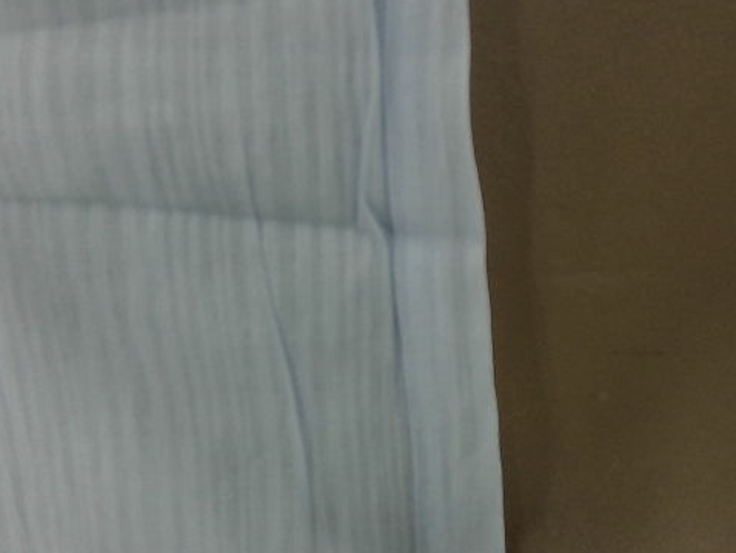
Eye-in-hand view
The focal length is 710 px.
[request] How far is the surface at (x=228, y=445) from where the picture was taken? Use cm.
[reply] 14.6 cm.
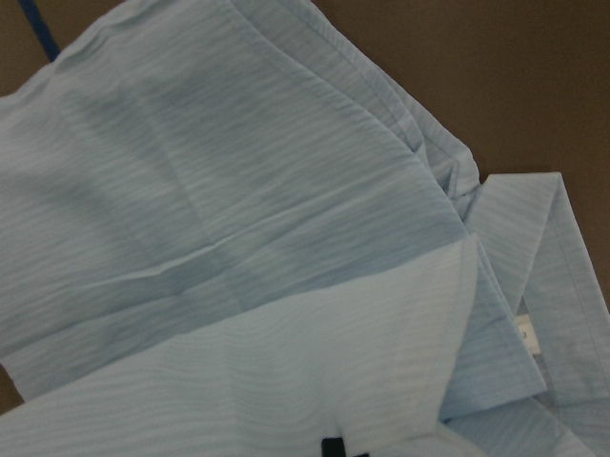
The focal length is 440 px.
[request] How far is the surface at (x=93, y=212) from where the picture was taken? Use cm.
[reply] 29.0 cm.
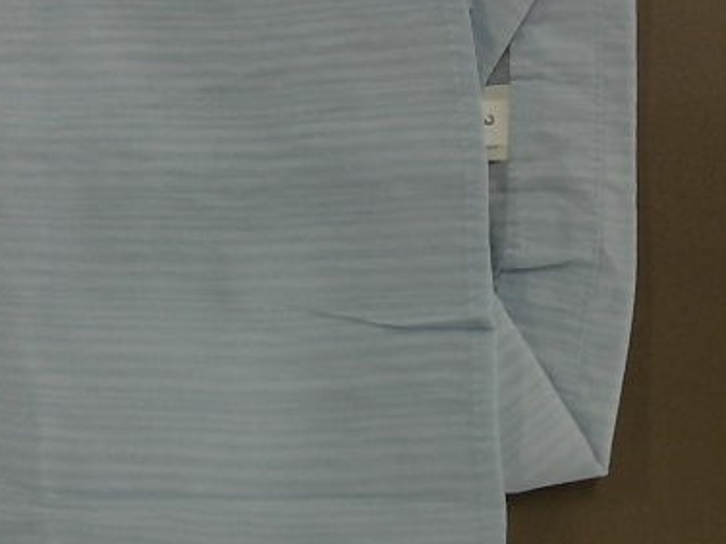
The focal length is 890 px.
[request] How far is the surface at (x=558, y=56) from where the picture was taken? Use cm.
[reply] 28.5 cm.
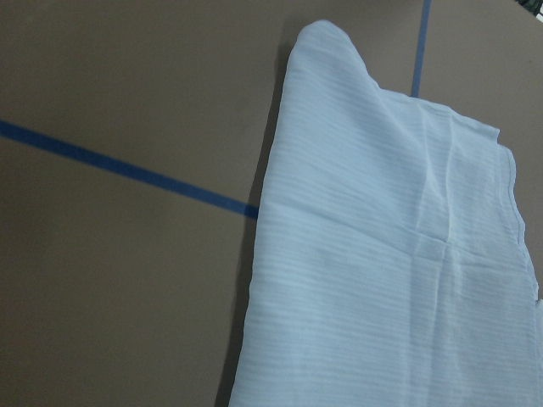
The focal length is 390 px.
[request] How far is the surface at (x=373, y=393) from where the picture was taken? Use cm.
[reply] 32.5 cm.
